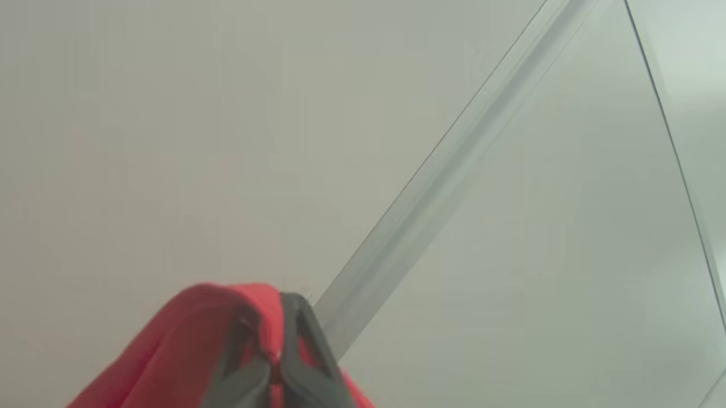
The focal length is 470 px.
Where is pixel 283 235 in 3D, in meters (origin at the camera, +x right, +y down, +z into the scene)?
(-0.060, 0.024, 0.350)

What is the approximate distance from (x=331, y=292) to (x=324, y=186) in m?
0.099

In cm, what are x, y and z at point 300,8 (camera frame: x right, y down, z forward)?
(-4.5, -13.9, 34.1)

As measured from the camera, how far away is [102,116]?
0.886 feet

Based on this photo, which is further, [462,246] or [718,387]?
[718,387]

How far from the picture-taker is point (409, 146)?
1.320 ft

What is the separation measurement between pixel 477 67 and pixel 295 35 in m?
0.165

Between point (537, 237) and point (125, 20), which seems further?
point (537, 237)

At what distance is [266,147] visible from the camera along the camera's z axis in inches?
12.72

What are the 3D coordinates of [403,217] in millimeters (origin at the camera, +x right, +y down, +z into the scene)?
(34, 12, 421)

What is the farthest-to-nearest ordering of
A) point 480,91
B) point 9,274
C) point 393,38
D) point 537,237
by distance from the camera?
point 537,237
point 480,91
point 393,38
point 9,274

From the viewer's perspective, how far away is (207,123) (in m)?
0.301

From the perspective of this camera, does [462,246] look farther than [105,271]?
Yes

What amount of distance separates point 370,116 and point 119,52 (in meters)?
0.183

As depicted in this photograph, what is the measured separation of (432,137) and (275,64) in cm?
15.0

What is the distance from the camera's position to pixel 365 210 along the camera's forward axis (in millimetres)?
393

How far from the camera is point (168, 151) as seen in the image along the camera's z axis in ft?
0.916

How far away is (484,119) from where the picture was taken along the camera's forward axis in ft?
1.455

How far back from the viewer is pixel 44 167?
24.4 centimetres

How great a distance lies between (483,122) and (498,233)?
0.125m

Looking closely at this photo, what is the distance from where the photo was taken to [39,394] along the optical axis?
26.5 cm

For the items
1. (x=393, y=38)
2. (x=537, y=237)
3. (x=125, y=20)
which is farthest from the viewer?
(x=537, y=237)

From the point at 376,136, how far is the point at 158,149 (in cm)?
17.0
